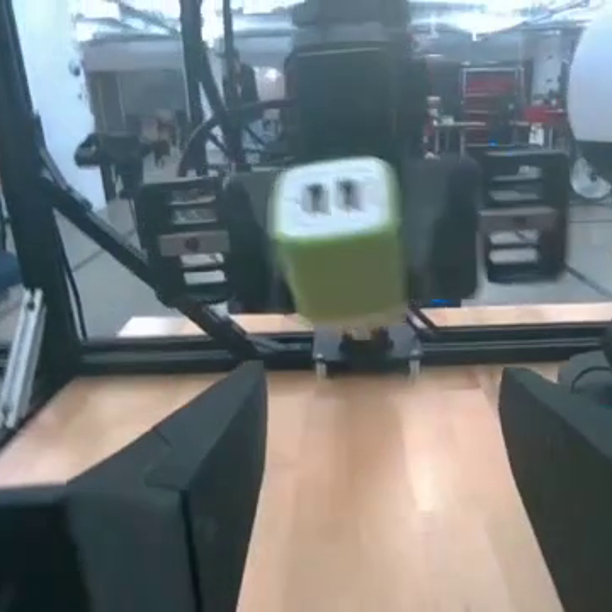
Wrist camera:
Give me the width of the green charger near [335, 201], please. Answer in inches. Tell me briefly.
The real width of the green charger near [335, 201] is roughly 1.3 in.
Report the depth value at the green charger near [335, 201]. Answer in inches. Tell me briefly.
The distance from the camera to the green charger near [335, 201] is 5.8 in.
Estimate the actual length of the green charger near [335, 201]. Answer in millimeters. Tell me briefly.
Judging from the image, the green charger near [335, 201] is about 48 mm long.
